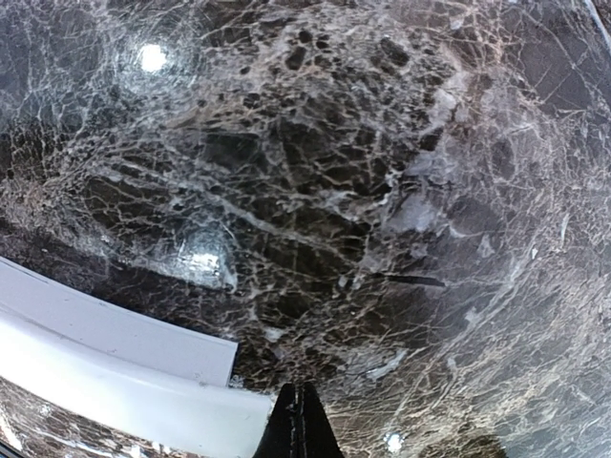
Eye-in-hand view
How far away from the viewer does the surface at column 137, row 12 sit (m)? 0.063m or so.
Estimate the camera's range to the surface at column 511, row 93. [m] 0.067m, roughly.
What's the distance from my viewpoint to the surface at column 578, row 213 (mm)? That's 76mm.
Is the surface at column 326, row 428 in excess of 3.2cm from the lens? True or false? true
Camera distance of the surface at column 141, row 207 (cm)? About 8.0cm.
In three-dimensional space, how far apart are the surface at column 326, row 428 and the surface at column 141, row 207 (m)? About 0.072m apart.
